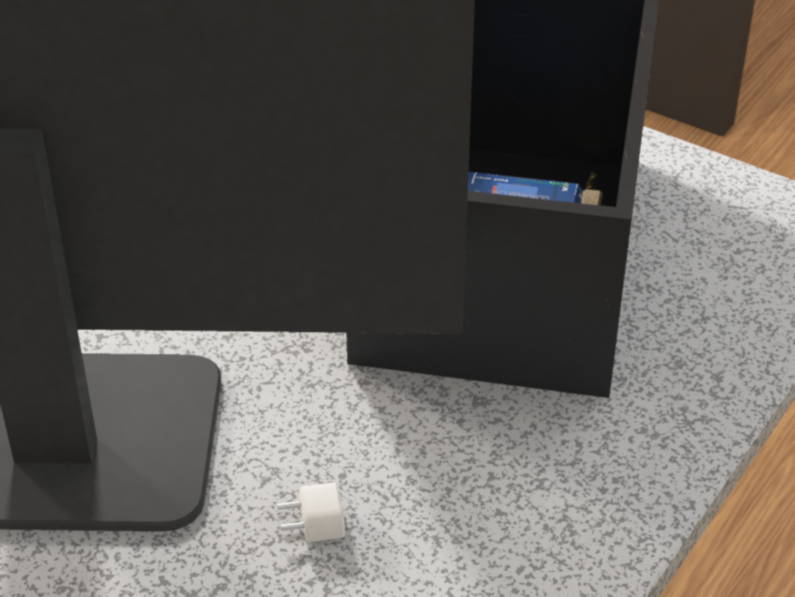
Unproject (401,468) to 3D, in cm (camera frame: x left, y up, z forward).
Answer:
(-0.3, -12.1, 114.0)

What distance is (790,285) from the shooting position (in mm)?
1290

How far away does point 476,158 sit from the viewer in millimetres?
1414

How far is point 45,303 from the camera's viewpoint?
103.1 cm

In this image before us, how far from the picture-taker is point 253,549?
1.085 metres

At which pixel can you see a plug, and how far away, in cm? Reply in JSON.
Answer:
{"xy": [318, 512], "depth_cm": 107.7}

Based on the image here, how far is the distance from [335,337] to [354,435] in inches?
4.18

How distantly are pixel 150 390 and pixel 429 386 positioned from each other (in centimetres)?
20.8

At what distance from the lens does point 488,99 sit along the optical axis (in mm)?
1388

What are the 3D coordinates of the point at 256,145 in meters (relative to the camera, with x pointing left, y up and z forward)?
(0.086, 0.093, 0.978)

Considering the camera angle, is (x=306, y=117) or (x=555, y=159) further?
(x=555, y=159)

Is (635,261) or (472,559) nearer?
(472,559)

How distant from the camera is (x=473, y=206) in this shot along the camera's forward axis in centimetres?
110.0

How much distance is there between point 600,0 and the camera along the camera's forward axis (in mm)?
1304

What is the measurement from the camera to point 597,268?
1115 millimetres

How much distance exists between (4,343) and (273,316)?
0.178 metres

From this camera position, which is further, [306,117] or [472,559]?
[472,559]

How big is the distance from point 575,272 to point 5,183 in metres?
0.396
